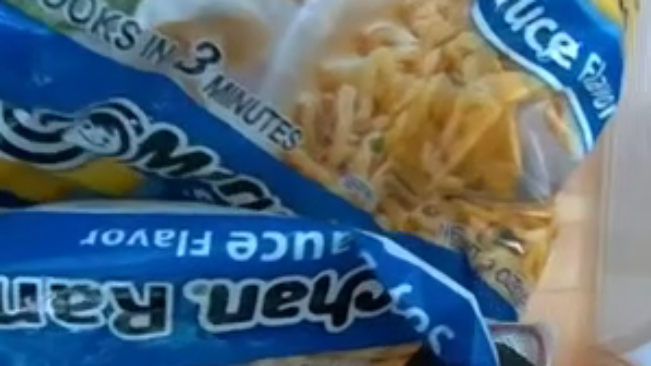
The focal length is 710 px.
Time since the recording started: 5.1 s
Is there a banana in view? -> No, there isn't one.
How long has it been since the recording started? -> It has been 5.1 seconds since the recording started.
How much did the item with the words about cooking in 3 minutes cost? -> The photo doesn't show what it cost, so I can't tell.
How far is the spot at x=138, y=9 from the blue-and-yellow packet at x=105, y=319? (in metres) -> roughly 0.041m
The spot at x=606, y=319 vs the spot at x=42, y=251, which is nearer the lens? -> the spot at x=42, y=251
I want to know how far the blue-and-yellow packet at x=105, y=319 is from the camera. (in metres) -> roughly 0.093m
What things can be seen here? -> Two blue ramen noodle packets on a light brown surface
